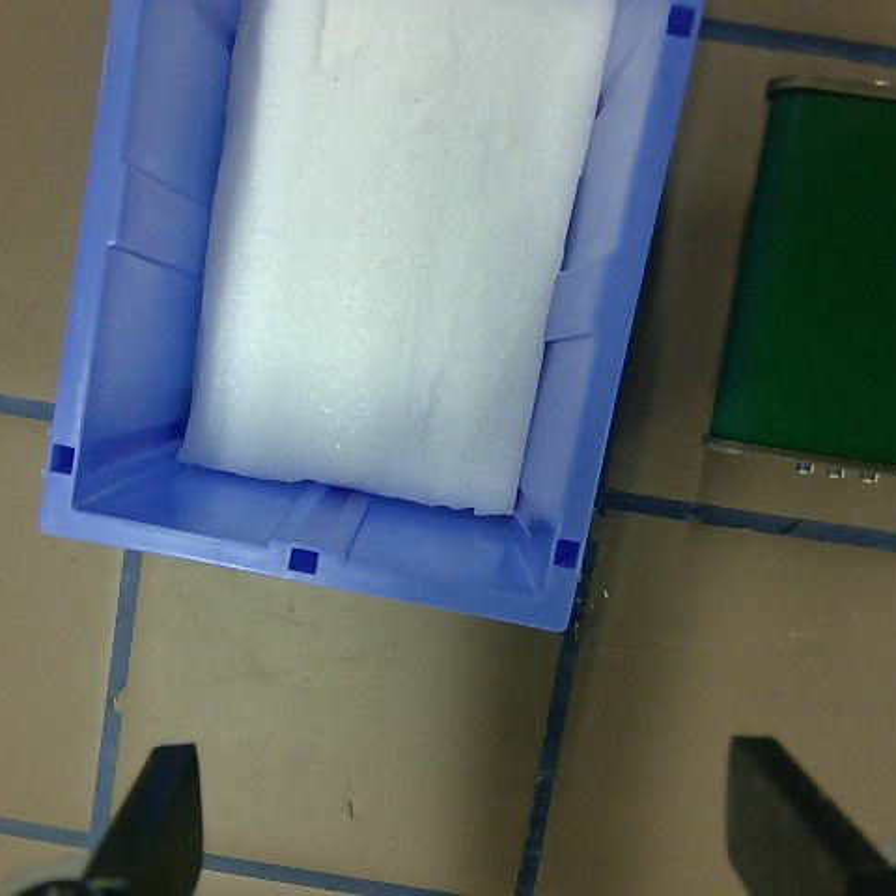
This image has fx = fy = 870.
Estimate the sideways and vertical offset of the white foam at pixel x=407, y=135 from the gripper's line of sight. Answer in a sentence.

Jog 0.6 centimetres left and 17.7 centimetres up.

Forward gap along the gripper's axis between gripper tips and the white foam? Tell me briefly.

Approx. 26.8 centimetres.

